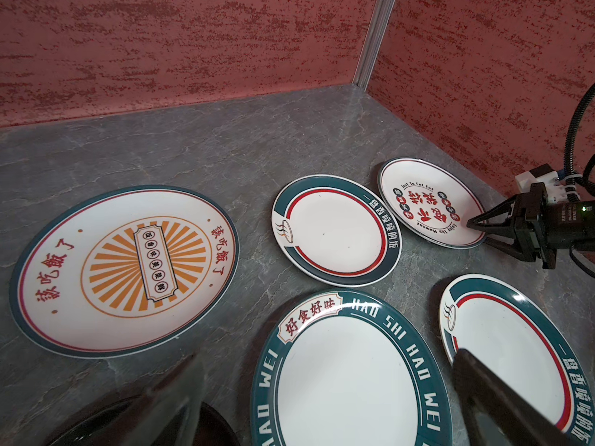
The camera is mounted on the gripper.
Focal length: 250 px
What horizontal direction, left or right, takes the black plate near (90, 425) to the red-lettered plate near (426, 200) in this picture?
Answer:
right
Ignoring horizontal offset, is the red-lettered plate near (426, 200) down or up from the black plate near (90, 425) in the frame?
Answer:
up
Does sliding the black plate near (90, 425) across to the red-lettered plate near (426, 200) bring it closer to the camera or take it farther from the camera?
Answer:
farther
